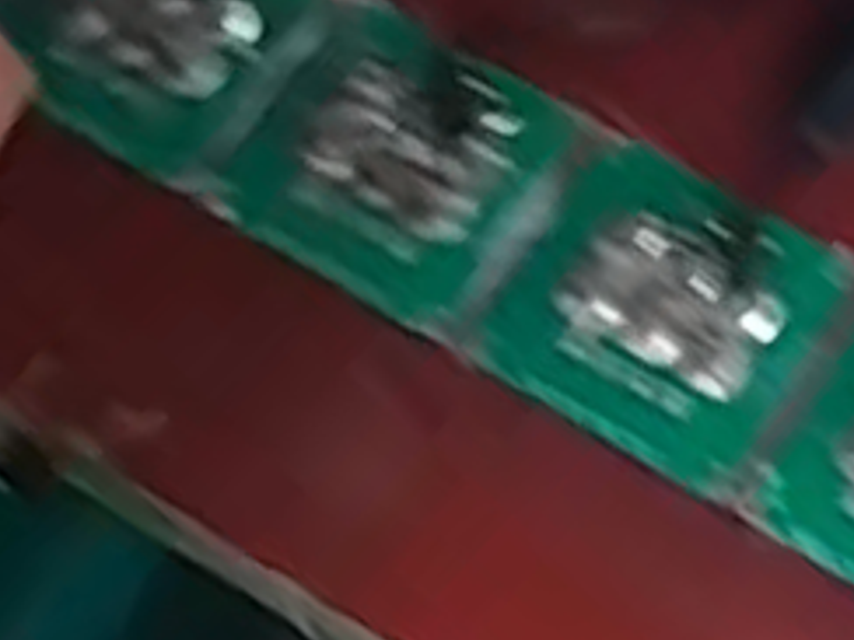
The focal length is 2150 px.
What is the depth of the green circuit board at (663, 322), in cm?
46.6
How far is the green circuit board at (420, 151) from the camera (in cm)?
48.0
